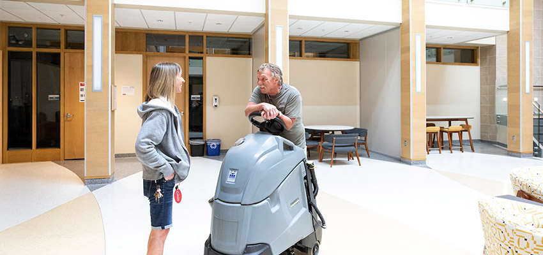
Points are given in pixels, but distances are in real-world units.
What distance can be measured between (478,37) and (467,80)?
1.83m

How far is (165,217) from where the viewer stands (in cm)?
189

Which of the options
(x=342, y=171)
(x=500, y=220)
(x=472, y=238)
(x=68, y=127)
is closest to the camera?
(x=500, y=220)

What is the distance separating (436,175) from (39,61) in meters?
8.15

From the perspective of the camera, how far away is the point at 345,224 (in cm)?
318

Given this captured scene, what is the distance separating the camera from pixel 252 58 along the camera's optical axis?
26.2 feet

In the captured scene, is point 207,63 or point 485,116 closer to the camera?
point 207,63

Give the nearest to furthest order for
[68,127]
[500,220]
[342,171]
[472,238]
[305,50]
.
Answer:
[500,220]
[472,238]
[342,171]
[68,127]
[305,50]

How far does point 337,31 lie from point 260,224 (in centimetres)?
667

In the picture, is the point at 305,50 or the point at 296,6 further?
the point at 305,50

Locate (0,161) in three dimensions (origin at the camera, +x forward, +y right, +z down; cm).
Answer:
(659, -558, 70)

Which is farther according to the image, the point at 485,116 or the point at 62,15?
the point at 485,116

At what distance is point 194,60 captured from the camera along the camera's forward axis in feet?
25.4

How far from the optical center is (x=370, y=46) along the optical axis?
26.3 feet

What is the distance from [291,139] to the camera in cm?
224

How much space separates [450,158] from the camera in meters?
7.08

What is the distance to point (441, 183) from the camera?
4.87 meters

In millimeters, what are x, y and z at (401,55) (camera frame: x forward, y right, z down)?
(6605, 2683, -1497)

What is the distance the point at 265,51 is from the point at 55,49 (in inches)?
184

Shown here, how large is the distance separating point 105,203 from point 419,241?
11.5 ft

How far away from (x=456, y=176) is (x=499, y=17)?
4.41 m

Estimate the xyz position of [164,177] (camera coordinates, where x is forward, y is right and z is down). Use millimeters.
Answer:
(1824, -610, 286)

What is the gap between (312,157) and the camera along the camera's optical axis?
24.2 feet
